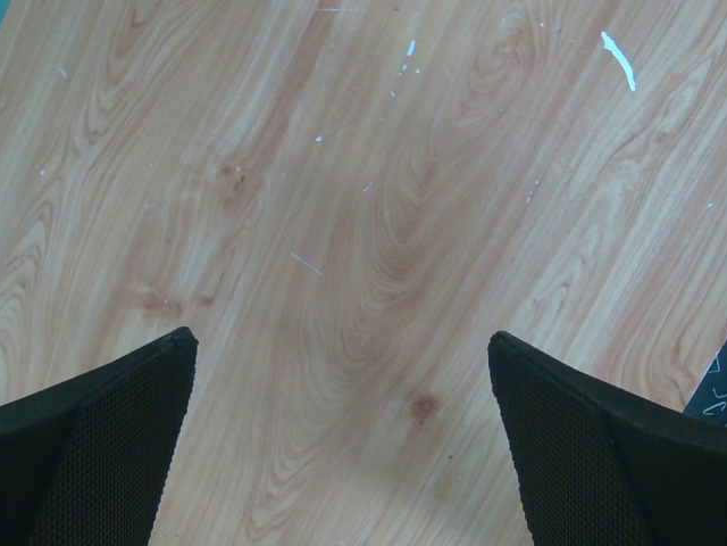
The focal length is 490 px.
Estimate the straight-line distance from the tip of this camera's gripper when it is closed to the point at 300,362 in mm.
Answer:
141

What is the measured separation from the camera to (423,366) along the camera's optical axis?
0.895 feet

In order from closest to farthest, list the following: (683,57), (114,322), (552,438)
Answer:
(552,438) → (683,57) → (114,322)

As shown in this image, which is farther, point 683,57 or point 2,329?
point 2,329

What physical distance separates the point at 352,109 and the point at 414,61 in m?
0.04

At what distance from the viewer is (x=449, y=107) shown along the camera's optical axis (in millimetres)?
268

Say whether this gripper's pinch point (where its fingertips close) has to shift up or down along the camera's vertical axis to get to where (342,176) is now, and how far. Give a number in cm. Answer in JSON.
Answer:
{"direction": "up", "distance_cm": 7.4}

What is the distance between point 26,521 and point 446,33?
0.903ft

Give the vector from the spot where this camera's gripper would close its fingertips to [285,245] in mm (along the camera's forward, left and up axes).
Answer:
(134, 38, 36)

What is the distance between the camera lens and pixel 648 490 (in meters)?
0.07

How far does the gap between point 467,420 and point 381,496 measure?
0.218 ft

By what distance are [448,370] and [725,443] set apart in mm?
204

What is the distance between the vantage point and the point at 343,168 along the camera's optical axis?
0.909 feet

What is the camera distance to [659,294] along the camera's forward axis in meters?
0.26

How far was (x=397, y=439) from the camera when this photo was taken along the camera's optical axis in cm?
27.6

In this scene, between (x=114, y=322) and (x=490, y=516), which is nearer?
(x=490, y=516)

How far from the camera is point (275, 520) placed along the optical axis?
0.29 m

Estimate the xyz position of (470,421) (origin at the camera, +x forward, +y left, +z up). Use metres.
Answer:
(0.270, -0.058, -0.081)

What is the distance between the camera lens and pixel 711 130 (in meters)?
0.25

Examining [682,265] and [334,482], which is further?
[334,482]

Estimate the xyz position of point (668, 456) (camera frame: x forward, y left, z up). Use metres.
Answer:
(0.069, -0.042, -0.026)

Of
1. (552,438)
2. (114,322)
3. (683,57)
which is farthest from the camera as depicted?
(114,322)

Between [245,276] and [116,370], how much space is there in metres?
0.18

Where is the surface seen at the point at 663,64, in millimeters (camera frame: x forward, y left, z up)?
(252, -151, 105)

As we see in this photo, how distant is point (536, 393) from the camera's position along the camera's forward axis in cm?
11.5

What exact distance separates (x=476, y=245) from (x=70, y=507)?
0.22m

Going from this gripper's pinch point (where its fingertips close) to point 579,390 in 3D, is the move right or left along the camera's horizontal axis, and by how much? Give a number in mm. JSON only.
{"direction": "right", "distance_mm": 50}
